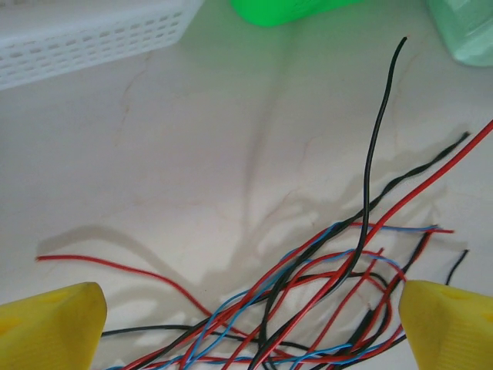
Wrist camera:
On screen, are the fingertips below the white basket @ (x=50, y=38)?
Yes.
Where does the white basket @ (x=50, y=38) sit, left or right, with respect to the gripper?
To reach the white basket, the hand has to go left.
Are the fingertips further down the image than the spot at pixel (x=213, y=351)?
No.
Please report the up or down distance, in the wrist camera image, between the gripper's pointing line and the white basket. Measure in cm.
Viewed through the wrist-mounted camera, the white basket is displaced vertically from the gripper's boresight by 7.3 cm up.
